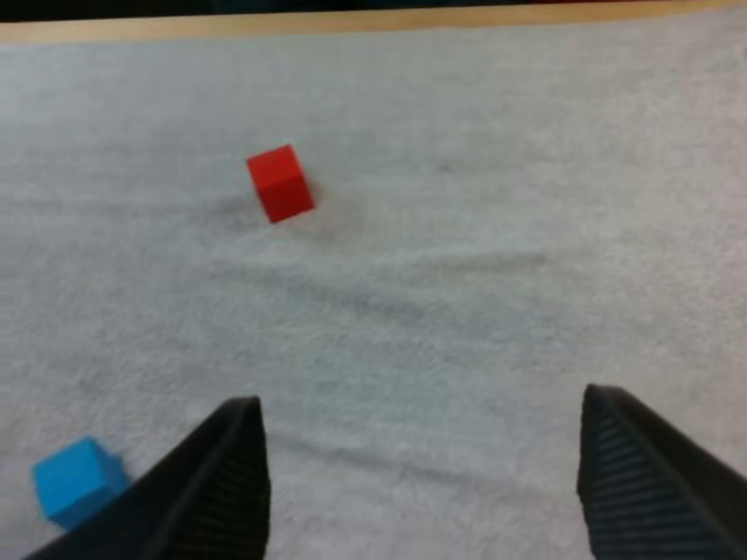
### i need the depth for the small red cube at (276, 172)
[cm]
about 55.5 cm

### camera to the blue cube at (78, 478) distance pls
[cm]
about 42.1 cm

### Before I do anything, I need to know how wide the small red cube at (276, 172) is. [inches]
about 1.5 in

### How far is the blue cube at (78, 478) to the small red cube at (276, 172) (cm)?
about 26.2 cm

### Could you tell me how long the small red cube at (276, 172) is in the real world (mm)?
about 54 mm

